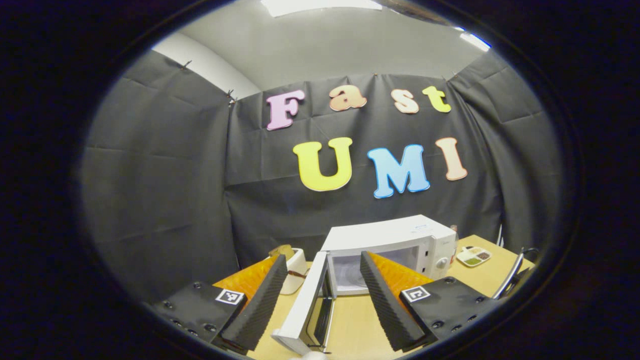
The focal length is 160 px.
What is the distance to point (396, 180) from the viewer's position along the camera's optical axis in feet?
2.89

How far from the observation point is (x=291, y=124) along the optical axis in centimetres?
103.9

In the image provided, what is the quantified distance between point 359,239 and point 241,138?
1026 millimetres

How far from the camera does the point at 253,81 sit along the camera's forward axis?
2.13 m

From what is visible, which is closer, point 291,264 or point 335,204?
point 291,264

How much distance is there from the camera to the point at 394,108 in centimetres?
95.8

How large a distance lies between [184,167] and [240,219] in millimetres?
496

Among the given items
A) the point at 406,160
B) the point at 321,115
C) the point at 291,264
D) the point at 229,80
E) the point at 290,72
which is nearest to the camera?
the point at 291,264

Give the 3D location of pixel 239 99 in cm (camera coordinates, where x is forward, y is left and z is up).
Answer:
(114.2, 71.5, 81.2)

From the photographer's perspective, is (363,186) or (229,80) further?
(229,80)

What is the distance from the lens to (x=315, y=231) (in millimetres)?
869

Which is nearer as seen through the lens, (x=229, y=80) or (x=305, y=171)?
(x=305, y=171)

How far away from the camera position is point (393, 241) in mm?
437

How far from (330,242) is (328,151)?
2.055 ft

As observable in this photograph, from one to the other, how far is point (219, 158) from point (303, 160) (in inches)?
22.05

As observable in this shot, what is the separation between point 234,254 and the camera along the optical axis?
0.84 m

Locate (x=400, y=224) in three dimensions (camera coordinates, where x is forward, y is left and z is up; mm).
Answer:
(593, -334, -210)

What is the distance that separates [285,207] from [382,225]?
0.55 metres

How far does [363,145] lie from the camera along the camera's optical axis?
94.5cm

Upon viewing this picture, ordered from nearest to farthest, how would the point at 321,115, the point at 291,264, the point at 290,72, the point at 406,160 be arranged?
the point at 291,264, the point at 406,160, the point at 321,115, the point at 290,72

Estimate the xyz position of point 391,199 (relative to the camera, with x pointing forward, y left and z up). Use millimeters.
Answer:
(863, -412, -125)

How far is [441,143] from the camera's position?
2.799ft

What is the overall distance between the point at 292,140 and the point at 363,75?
89.4 centimetres
